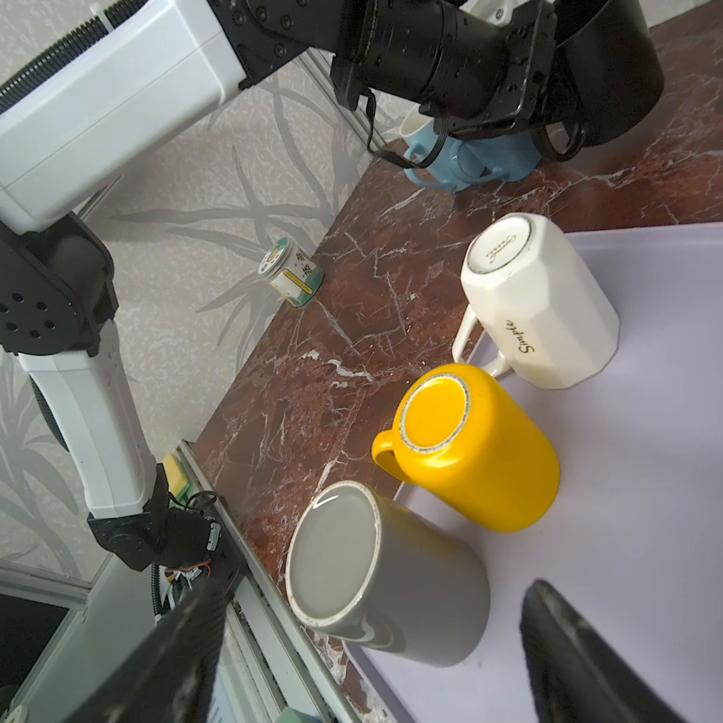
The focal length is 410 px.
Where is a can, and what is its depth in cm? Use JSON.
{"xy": [291, 272], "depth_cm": 69.5}
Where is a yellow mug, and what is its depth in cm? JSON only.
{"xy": [463, 445], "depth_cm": 23.0}
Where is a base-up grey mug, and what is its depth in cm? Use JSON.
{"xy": [387, 583], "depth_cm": 21.1}
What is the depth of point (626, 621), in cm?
21.9
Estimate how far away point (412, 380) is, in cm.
43.9
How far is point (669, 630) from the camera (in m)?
0.206
